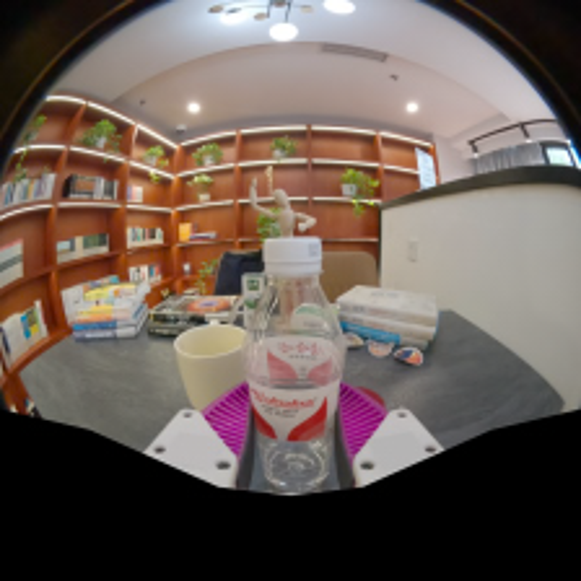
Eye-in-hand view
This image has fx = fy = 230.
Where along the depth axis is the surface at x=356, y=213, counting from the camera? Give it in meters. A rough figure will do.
2.3
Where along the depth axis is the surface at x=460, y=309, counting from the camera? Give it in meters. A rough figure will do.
0.6
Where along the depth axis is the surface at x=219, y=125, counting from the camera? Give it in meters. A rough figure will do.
2.1
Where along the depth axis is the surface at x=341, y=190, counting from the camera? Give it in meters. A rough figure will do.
2.3
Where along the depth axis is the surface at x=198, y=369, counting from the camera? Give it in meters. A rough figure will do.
0.2
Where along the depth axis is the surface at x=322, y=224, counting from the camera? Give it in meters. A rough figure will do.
2.4
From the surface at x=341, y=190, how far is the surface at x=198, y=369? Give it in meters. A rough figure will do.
2.5
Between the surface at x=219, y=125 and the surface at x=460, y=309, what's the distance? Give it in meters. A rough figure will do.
2.9
